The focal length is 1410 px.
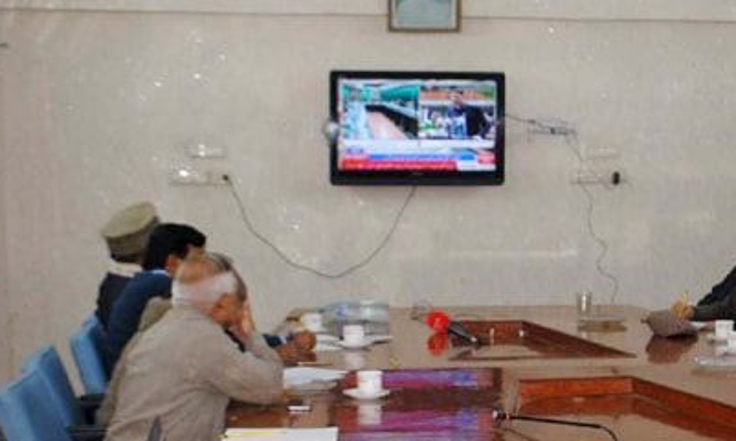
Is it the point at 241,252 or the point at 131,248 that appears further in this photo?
the point at 241,252

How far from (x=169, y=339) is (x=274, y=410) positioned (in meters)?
0.35

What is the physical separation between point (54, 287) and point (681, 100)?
12.2 feet

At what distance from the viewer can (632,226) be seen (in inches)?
319

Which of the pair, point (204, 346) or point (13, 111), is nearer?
point (204, 346)

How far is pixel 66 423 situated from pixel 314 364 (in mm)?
805

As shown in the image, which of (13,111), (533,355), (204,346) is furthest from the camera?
(13,111)

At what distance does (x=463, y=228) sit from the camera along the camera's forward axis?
26.4 feet

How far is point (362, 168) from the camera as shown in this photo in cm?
784

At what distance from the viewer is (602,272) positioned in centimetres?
810

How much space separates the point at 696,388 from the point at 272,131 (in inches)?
171

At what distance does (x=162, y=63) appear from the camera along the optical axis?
25.9 feet

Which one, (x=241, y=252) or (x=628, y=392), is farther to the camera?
(x=241, y=252)

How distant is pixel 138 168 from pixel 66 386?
350 centimetres

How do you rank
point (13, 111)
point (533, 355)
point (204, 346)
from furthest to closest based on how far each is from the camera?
1. point (13, 111)
2. point (533, 355)
3. point (204, 346)

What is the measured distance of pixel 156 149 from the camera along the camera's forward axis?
790 centimetres

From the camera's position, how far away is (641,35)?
803 centimetres

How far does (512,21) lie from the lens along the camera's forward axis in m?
7.98

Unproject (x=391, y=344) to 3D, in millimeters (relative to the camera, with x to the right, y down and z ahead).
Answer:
(88, 458, 5190)

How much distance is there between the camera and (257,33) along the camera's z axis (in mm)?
7924

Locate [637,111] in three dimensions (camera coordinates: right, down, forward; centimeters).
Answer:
(156, -63, 806)

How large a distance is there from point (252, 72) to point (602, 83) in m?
1.99

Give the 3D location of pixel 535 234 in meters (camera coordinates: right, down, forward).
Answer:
(0.96, 0.08, 8.06)
